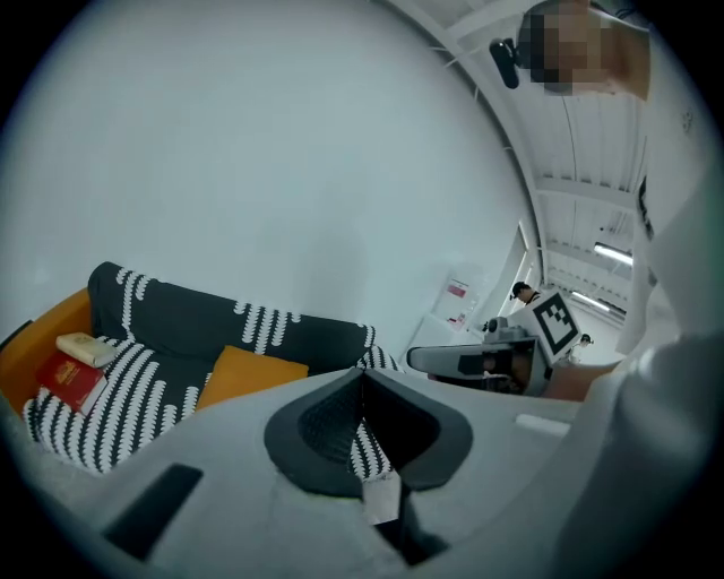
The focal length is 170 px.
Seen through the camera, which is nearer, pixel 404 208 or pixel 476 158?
pixel 404 208

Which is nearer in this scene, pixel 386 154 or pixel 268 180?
pixel 268 180

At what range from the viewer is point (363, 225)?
838mm

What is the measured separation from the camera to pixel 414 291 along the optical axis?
116.9 centimetres

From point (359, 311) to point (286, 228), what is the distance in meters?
0.60

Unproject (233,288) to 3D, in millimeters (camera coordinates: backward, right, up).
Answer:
(-651, -573, -8)

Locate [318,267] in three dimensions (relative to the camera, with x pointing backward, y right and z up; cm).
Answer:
(-80.6, -21.5, 9.5)

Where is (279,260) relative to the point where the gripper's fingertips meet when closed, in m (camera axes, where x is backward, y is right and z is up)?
(-0.602, -0.378, 0.171)

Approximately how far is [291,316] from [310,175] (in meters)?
0.65

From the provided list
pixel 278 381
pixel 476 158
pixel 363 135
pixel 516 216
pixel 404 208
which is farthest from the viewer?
pixel 516 216

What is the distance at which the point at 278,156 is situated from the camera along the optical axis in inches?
21.74

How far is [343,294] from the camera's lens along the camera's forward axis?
3.014 feet

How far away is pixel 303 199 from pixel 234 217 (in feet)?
0.97

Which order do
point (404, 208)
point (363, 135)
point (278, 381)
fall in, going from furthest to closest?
point (404, 208), point (363, 135), point (278, 381)

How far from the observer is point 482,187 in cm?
116.8

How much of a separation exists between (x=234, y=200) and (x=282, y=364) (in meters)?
0.71

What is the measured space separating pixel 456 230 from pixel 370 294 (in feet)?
2.75

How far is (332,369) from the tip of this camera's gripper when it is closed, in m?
0.92

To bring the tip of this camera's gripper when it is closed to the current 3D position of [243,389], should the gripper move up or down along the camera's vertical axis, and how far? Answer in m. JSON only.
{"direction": "down", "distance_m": 0.293}

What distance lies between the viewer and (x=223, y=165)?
46.2 cm

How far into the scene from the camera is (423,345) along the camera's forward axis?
4.078 ft

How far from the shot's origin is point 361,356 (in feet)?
3.30

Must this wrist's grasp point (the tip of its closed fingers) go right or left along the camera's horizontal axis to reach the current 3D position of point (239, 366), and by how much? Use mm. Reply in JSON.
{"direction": "left", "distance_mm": 477}

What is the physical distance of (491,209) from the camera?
1333mm

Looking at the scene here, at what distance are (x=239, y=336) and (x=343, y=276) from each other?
0.57 metres

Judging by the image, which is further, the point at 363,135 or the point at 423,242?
the point at 423,242

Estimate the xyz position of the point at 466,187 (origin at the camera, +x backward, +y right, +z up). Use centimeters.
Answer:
(-108.0, 79.4, 76.7)
